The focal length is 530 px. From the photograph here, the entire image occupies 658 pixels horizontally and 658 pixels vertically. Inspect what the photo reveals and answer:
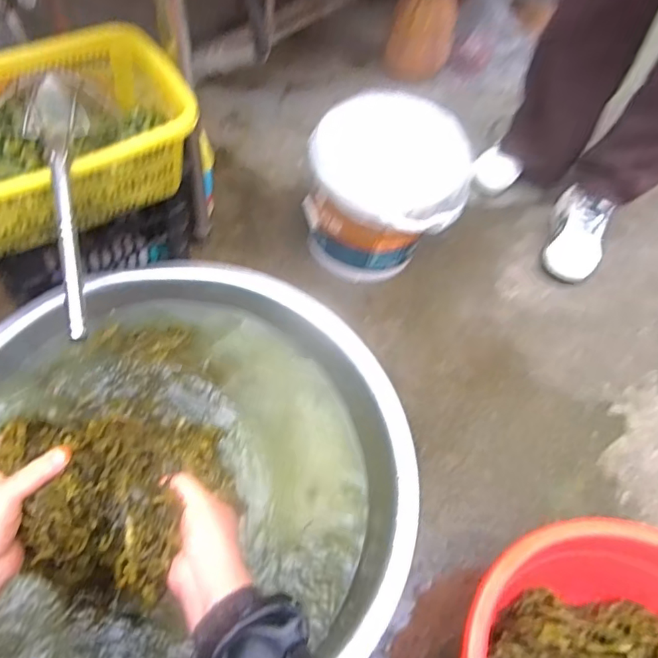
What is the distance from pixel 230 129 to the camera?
4.354ft

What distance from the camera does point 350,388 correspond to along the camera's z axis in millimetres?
817

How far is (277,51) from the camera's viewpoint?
58.98 inches

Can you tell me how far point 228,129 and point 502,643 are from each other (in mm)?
1192

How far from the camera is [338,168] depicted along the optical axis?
0.960 meters

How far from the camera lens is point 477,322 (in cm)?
109.7

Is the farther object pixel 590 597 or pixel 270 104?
pixel 270 104

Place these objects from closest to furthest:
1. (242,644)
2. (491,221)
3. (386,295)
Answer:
(242,644) < (386,295) < (491,221)

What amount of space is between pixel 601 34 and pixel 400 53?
0.535 m

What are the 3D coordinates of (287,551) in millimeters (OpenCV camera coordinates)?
(-62, 294, 697)

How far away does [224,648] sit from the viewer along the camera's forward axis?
0.372 meters

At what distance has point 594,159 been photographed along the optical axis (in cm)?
112.0

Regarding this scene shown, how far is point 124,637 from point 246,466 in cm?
26.0

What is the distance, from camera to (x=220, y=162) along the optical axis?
124.8 centimetres

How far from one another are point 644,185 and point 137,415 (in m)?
1.036

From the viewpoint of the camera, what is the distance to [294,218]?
47.02 inches

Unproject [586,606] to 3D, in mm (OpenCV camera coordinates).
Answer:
(337, 378, 800)

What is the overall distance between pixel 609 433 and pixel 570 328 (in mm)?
216

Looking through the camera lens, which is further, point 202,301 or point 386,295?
point 386,295

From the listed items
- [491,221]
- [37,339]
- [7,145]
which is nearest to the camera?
[7,145]

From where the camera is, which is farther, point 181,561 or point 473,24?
point 473,24

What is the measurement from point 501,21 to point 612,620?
4.674 feet

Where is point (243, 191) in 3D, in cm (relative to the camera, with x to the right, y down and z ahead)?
(-21.1, -32.4, 121.6)
